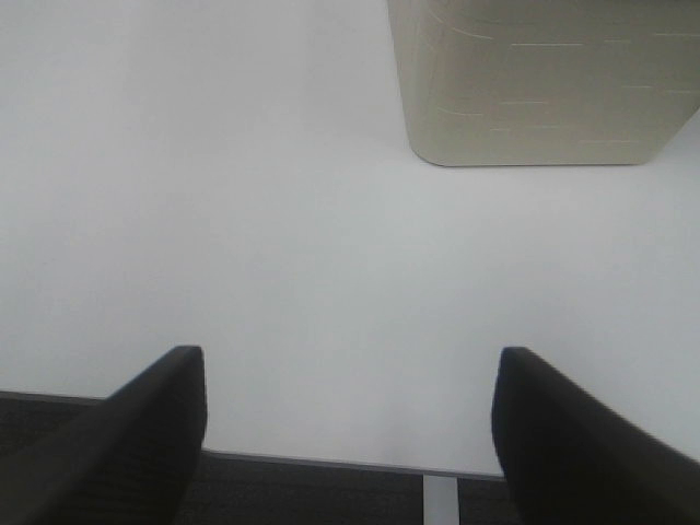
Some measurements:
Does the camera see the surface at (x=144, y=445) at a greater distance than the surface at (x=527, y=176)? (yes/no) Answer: No
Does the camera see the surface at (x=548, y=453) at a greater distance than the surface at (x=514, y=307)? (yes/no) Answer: No
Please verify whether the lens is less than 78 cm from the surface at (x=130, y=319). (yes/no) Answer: Yes
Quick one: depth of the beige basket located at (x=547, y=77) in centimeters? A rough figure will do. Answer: 35 cm
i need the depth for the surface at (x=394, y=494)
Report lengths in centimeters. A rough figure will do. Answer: 33 cm
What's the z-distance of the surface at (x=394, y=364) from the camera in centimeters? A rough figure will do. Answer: 36 cm
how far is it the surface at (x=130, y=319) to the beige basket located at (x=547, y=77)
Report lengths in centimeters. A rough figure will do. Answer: 31 cm
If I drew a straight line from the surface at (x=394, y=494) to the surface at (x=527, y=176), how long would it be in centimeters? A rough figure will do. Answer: 26 cm
